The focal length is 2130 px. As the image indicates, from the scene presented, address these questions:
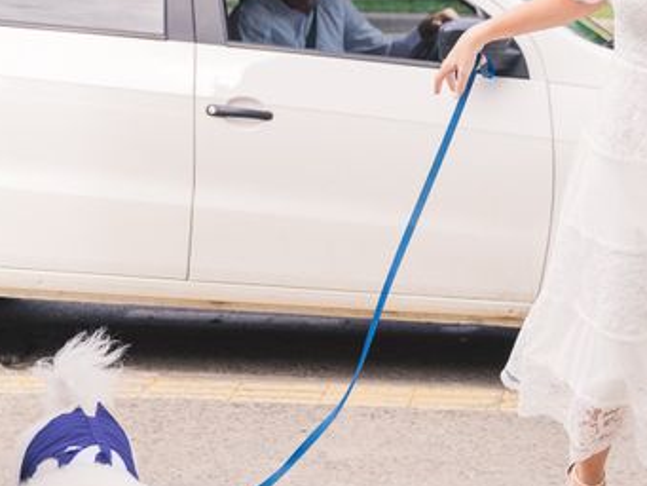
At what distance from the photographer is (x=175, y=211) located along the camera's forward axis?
23.2ft

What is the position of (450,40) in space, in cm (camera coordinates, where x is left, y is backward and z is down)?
(-42, -694, -66)

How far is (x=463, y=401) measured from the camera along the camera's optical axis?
715 centimetres

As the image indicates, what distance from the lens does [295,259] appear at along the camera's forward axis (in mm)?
7082

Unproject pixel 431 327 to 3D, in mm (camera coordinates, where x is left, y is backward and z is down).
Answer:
(-423, -8314, 330)

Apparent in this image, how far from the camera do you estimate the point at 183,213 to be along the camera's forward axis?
706cm

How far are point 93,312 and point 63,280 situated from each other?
1.26 m

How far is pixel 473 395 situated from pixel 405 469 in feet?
3.29

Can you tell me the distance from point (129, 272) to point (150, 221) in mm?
194

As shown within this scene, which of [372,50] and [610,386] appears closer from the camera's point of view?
[610,386]

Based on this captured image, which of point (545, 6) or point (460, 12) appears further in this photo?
point (460, 12)

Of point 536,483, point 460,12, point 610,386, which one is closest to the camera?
point 610,386

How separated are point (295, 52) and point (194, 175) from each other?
533 millimetres

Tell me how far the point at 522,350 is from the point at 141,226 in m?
2.21

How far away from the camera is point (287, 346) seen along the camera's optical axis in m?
7.95

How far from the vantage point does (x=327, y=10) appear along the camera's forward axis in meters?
7.44

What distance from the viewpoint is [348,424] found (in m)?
6.81

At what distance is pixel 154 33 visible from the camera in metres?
7.12

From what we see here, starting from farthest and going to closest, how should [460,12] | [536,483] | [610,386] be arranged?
[460,12], [536,483], [610,386]

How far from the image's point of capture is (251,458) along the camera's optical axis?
639 centimetres

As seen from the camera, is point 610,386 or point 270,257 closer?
point 610,386

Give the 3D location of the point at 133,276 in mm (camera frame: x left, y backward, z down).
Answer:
(634, -7137, 111)

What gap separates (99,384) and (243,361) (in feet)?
8.71
